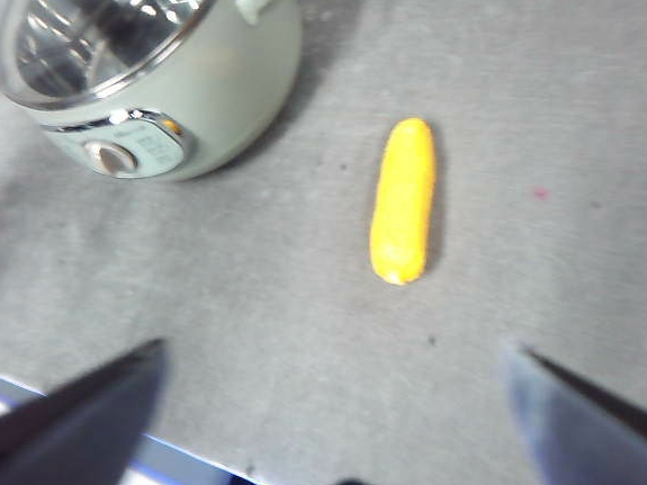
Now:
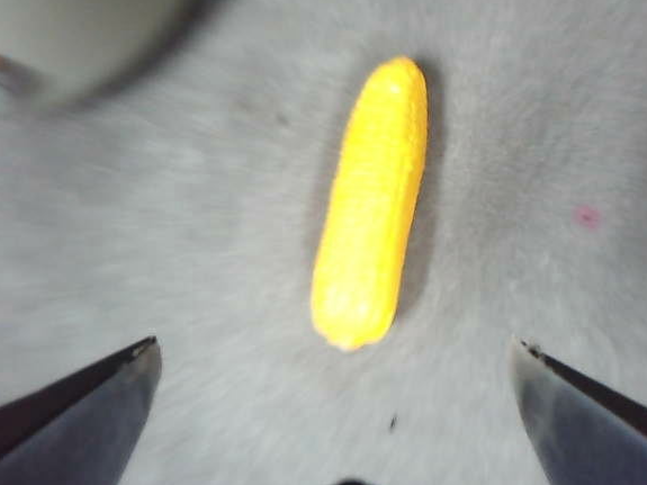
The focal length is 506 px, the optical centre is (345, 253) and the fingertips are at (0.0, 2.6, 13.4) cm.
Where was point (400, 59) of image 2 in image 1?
[412, 118]
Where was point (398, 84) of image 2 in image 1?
[412, 128]
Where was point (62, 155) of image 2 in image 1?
[202, 207]
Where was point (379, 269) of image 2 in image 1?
[413, 226]
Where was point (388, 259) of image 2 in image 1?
[416, 221]
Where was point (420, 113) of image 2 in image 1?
[428, 142]
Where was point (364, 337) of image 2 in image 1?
[406, 272]
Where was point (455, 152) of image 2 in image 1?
[452, 169]
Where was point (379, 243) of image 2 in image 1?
[410, 211]
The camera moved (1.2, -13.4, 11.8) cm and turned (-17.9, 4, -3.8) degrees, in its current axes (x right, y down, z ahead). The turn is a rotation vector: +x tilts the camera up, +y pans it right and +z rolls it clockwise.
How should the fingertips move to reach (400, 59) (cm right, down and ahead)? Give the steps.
Match in image 1: (412, 118)
Lens distortion: small
Without the rotation = (412, 118) rotated by (17.9, -4, 3.8) degrees = (399, -67)
Shift in y = -67 - 59 = -126 px
Pixels from centre = -67 - 253 = -320 px
Depth = (focal length · move down - pixels from centre · move ahead) / shift = (506 · (-13.4) - (-320) · 11.8) / (-126) = (-6780.4 - (-3776)) / (-126) = -3004.4 / (-126) = 23.8 cm
Right of the camera = (x - centre x) · depth / focal length = (400 - 345) · 23.8 / 506 = 2.6 cm
Down from the camera = (y - centre y) · depth / focal length = (59 - 253) · 23.8 / 506 = -9.1 cm
From the fingertips = (right, down, depth) - fingertips = (2.6, -9.1, 23.8) - (0.0, 2.6, 13.4) = (2.6, -11.7, 10.4) cm
Between the fingers? no
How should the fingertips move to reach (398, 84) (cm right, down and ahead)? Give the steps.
Match in image 1: (412, 128)
Lens distortion: small
Without the rotation = (412, 128) rotated by (17.9, -4, 3.8) degrees = (398, -54)
Shift in y = -54 - 84 = -138 px
Pixels from centre = -54 - 253 = -307 px
Depth = (focal length · move down - pixels from centre · move ahead) / shift = (506 · (-13.4) - (-307) · 11.8) / (-138) = (-6780.4 - (-3622.6)) / (-138) = -3157.8 / (-138) = 22.9 cm
Right of the camera = (x - centre x) · depth / focal length = (398 - 345) · 22.9 / 506 = 2.4 cm
Down from the camera = (y - centre y) · depth / focal length = (84 - 253) · 22.9 / 506 = -7.6 cm
From the fingertips = (right, down, depth) - fingertips = (2.4, -7.6, 22.9) - (0.0, 2.6, 13.4) = (2.4, -10.2, 9.5) cm
Between the fingers? no
